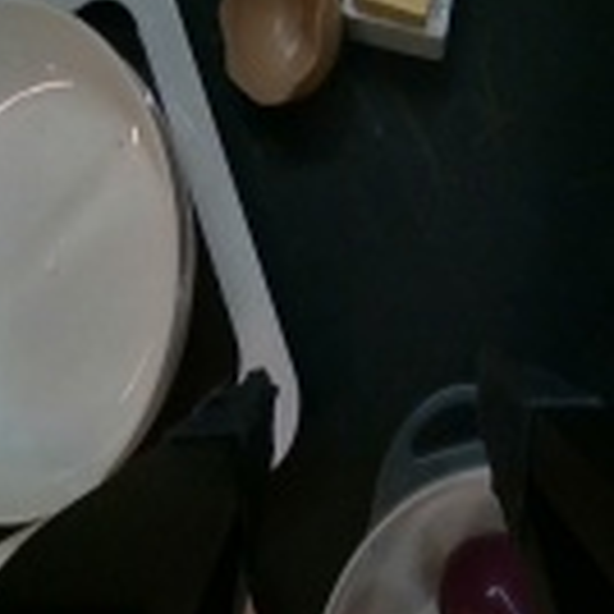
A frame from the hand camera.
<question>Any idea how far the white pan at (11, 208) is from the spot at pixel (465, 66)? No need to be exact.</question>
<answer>Estimated: 0.16m.</answer>
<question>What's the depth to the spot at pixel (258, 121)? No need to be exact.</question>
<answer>Its depth is about 0.26m.</answer>
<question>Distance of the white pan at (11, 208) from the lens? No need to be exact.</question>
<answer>0.25m.</answer>
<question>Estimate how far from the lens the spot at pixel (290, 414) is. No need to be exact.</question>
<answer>Depth: 0.24m.</answer>
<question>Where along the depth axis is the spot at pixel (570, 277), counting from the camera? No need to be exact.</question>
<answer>Maybe 0.24m.</answer>
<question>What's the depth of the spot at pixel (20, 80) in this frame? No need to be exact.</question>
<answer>The spot at pixel (20, 80) sits about 0.25m away.</answer>
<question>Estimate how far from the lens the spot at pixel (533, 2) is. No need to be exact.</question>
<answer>0.25m, roughly.</answer>
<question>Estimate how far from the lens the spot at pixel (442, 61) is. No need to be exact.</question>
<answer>0.25m, roughly.</answer>
